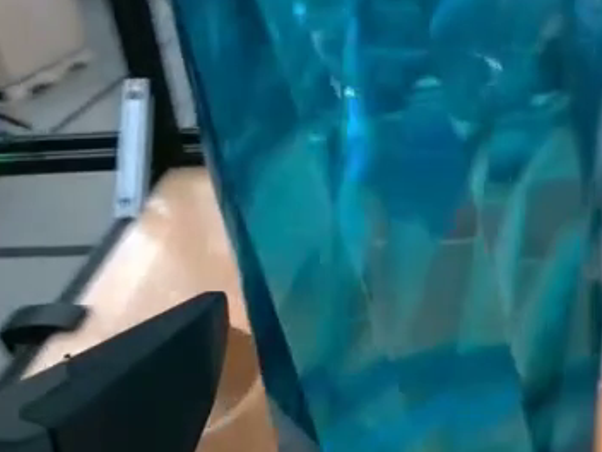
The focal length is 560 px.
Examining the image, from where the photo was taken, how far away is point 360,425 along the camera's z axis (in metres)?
0.085

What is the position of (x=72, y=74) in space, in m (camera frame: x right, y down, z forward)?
(-1.622, -1.096, 4.217)

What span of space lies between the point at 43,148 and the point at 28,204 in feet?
6.631

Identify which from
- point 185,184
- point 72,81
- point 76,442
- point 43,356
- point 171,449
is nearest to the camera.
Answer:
point 76,442

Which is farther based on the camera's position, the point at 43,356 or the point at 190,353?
the point at 43,356

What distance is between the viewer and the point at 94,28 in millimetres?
4823

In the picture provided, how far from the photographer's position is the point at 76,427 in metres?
0.066

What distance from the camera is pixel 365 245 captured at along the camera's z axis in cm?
7.5

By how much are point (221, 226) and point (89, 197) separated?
84.88 inches

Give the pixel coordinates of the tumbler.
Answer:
(409,180)

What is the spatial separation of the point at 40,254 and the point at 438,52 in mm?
2270

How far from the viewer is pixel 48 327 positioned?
43.9cm

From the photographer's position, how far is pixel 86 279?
0.498m

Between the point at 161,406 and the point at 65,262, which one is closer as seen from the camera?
the point at 161,406

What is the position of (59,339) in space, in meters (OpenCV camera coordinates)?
(-0.176, 0.084, 0.435)

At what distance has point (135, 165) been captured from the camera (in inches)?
23.51

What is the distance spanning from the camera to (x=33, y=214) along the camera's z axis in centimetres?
246.9

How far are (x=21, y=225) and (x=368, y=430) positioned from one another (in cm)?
256.3
